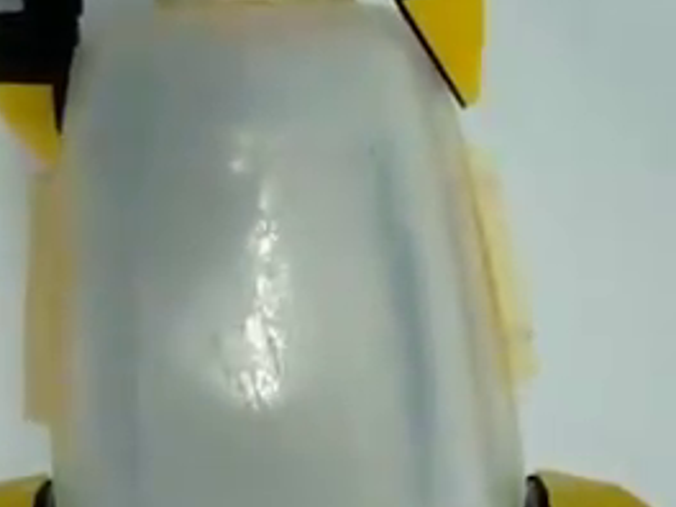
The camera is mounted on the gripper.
what is distance of the point at <305, 116> to the camera
(Unit: cm)
16.5
what is distance of the point at <254, 113> to the camera
(Unit: cm)
16.3
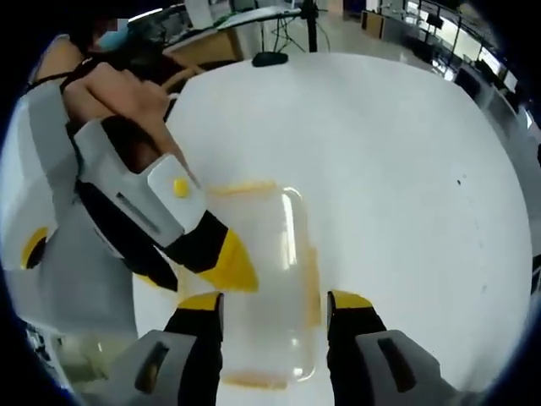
what is distance of the point at <243, 357> to the camera
(Unit: cm)
15.8
what is distance of the point at <169, 299> to the camera
(Unit: cm)
19.5
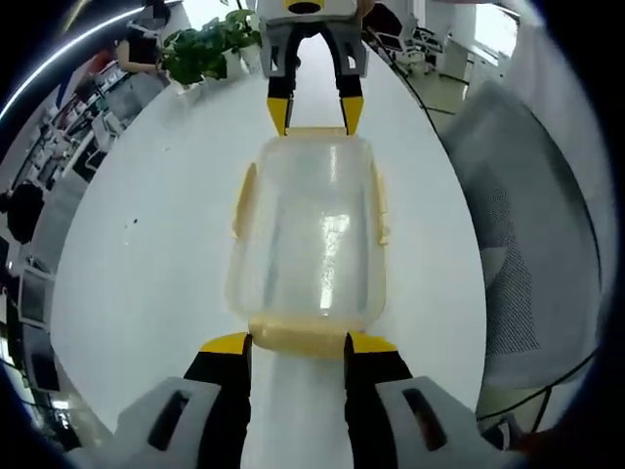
what is distance of the point at <350, 105> to the camera
(Unit: cm)
16.4
what is distance of the point at <327, 137> to the camera
(Unit: cm)
18.8
